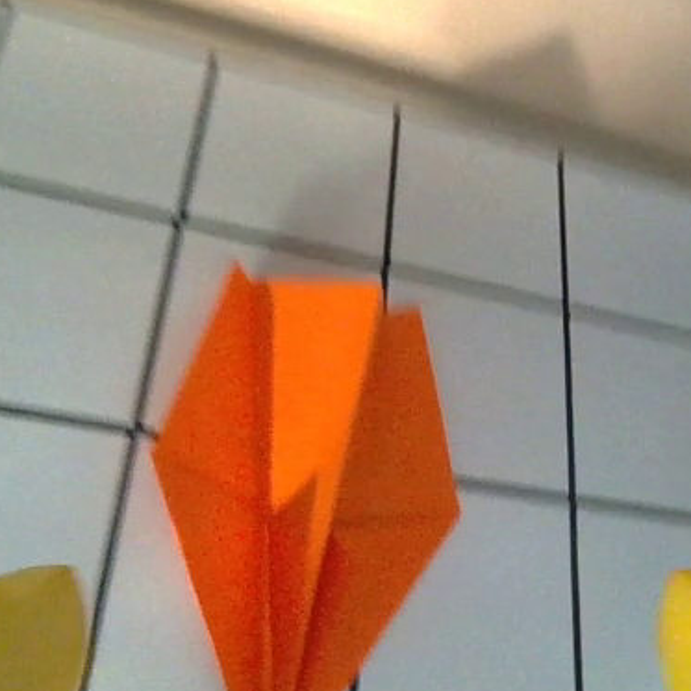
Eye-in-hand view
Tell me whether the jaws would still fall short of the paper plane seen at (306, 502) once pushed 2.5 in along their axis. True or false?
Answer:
true
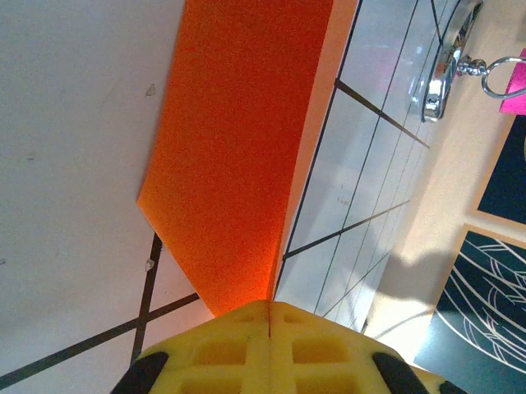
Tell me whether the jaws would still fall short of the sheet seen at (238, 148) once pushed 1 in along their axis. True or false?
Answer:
false
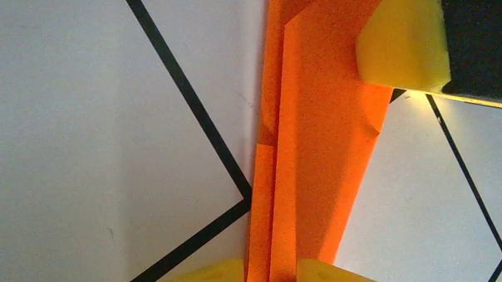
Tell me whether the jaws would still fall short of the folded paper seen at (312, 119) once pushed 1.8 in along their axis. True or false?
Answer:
false
